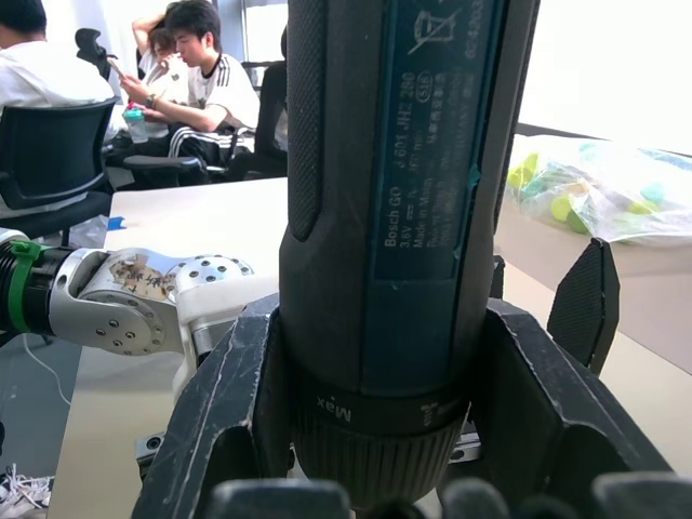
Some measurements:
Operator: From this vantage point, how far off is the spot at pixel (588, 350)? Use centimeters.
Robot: Close to 15.3 centimeters.
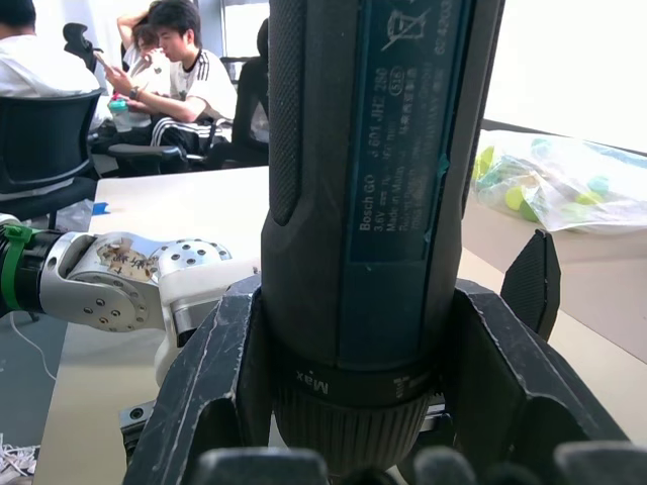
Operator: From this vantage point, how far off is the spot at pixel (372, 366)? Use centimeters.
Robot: Close to 7.0 centimeters.
